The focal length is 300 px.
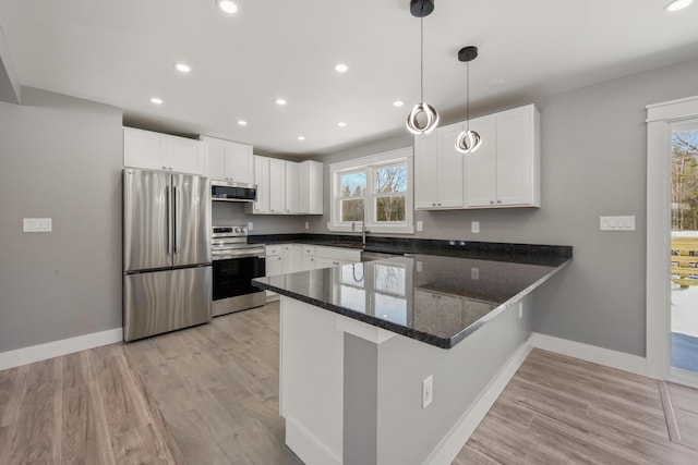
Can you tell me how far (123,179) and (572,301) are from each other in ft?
14.9

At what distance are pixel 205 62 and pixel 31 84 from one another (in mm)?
1704

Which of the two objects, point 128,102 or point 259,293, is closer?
point 128,102

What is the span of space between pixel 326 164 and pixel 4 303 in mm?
4043

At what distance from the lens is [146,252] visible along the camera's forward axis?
123 inches

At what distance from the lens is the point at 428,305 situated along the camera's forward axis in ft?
3.44

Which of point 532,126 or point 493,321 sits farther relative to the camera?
point 532,126

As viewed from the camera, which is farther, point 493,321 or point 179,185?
point 179,185

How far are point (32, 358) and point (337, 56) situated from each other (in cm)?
369

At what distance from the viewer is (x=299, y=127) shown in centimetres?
374

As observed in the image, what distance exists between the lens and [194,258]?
137 inches

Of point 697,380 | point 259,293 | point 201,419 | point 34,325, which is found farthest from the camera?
point 259,293

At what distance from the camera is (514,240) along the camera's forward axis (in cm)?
298

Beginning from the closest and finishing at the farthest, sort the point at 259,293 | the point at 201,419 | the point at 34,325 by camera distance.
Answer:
the point at 201,419 < the point at 34,325 < the point at 259,293

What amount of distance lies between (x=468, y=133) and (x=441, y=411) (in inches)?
71.5

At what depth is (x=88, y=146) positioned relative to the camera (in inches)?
115

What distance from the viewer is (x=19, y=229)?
2621 mm

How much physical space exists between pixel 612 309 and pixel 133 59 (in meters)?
4.29

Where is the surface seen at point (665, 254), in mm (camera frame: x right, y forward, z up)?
(2424, 2264, -167)

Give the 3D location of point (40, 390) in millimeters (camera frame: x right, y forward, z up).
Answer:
(-2258, 2168, -1159)

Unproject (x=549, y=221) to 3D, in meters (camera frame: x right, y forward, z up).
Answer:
(1.88, 2.78, 0.10)

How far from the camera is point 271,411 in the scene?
75.2 inches

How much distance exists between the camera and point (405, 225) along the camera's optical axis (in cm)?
395
